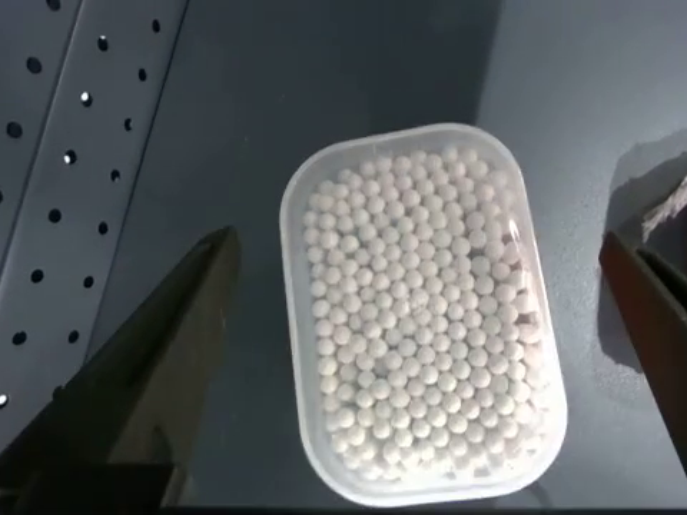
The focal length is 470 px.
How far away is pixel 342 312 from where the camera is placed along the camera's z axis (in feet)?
0.382

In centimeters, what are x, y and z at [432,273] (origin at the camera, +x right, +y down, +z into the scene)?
(2.3, 0.4, 11.6)

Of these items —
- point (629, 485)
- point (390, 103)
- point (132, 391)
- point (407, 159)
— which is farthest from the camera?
point (390, 103)

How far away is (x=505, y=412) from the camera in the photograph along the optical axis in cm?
10.7

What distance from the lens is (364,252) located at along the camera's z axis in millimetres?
118

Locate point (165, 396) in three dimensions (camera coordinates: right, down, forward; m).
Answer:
(-0.031, 0.025, 0.088)

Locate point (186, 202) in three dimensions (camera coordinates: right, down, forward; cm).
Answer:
(-7.3, -2.6, 23.5)

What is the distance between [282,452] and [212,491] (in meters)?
0.035

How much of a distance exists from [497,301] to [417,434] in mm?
38

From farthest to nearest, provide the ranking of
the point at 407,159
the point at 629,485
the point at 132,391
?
1. the point at 629,485
2. the point at 407,159
3. the point at 132,391

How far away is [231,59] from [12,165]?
4.27 inches

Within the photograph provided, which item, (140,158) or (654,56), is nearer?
(654,56)

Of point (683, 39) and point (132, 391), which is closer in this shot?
point (132, 391)

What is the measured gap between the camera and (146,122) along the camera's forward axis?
0.240 meters

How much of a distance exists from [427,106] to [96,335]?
185mm

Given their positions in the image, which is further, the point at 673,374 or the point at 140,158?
the point at 140,158

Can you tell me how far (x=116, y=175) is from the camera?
232 mm

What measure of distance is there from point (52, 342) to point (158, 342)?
15.0 centimetres

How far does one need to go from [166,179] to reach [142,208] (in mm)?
18

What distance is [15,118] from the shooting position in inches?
7.30

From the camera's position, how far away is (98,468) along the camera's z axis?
0.225ft

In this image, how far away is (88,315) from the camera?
0.226 metres

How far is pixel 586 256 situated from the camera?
0.587 feet
